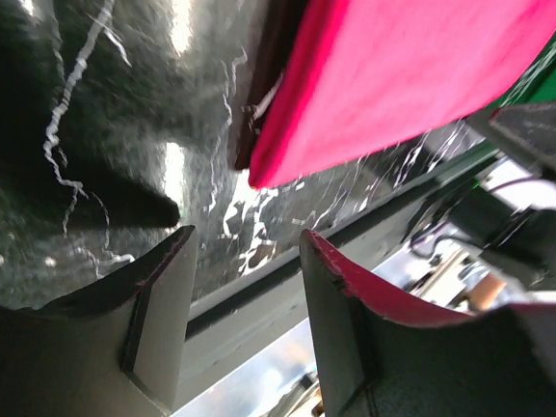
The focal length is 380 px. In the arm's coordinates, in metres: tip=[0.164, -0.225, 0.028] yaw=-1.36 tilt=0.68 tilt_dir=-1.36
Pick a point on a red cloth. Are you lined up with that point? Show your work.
Red cloth: at (412, 40)
Spot straight below the gripper: (218, 205)
Error right in the image: about 0.088 m
Error up in the image: about 0.052 m
Image right, in the arm's axes = (cos(yaw), sin(yaw)) = (cos(-1.36), sin(-1.36)) = (0.209, -0.978)
Image up, in the arm's axes = (-sin(yaw), cos(yaw)) = (0.978, 0.209)
Move = error right * image right + error up * image up = 0.088 * (0.209, -0.978) + 0.052 * (0.978, 0.209) = (0.069, -0.075) m
Goal = tip + move = (0.164, -0.225) + (0.069, -0.075) = (0.233, -0.300) m
Distance to move = sqrt(0.069^2 + (-0.075)^2) = 0.102 m
Lined up (within 0.02 m)? 0.102 >= 0.02, so no
